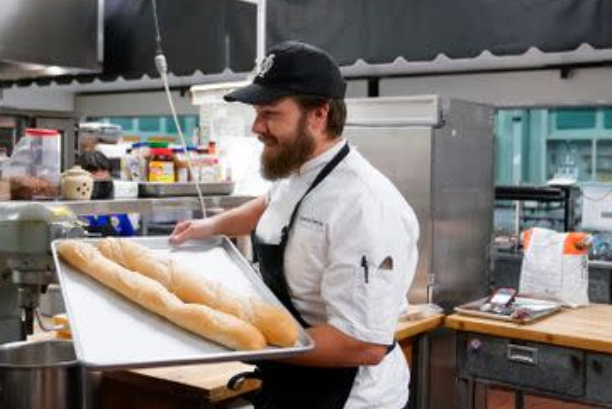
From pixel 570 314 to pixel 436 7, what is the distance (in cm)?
181

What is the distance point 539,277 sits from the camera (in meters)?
4.01

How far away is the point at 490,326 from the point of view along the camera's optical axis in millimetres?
3494

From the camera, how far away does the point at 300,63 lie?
75.4 inches

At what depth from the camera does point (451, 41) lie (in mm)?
4486

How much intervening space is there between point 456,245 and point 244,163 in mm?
1245

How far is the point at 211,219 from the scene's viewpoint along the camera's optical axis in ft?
7.93

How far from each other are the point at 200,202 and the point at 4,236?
37.5 inches

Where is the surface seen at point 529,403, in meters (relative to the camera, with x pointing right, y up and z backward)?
(1.48, -1.32, -5.50)

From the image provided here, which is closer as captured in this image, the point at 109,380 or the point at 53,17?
the point at 109,380

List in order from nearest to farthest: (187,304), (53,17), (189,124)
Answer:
(187,304) < (53,17) < (189,124)

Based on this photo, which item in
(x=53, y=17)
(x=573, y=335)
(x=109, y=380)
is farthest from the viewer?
(x=53, y=17)

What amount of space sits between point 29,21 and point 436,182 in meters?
2.63

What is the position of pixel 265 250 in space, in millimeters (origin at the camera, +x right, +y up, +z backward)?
(-105, -117, -2048)

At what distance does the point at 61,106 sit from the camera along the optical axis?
8163mm

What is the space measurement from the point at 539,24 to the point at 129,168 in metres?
2.35

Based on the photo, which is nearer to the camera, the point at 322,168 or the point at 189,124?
the point at 322,168

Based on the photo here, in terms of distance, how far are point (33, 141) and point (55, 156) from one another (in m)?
0.09

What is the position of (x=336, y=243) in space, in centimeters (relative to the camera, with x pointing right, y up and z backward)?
(7, -9, -187)

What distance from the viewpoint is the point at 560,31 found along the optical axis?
422cm

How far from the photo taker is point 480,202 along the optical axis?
439cm

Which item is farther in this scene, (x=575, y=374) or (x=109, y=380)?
(x=575, y=374)

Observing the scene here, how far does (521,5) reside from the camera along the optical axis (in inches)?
169
